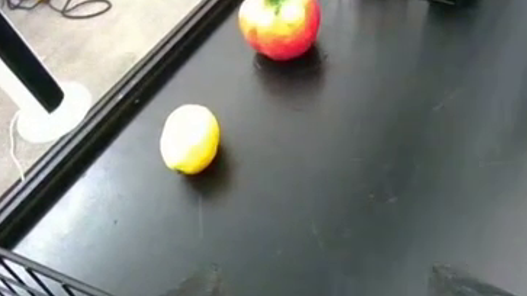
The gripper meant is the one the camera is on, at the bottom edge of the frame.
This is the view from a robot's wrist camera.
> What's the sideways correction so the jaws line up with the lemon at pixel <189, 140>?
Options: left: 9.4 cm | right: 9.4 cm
left: 9.4 cm
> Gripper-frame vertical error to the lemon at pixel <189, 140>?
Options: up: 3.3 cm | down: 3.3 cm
down: 3.3 cm
